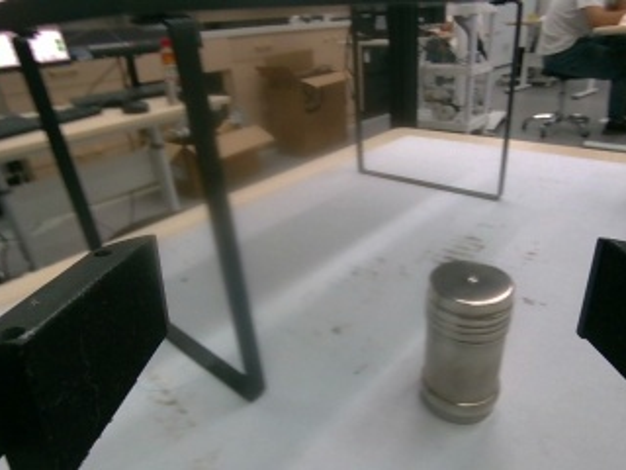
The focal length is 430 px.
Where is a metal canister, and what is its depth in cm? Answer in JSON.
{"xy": [470, 286], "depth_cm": 19.9}
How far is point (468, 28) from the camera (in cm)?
271.2
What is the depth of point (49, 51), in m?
1.383
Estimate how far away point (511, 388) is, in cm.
24.5
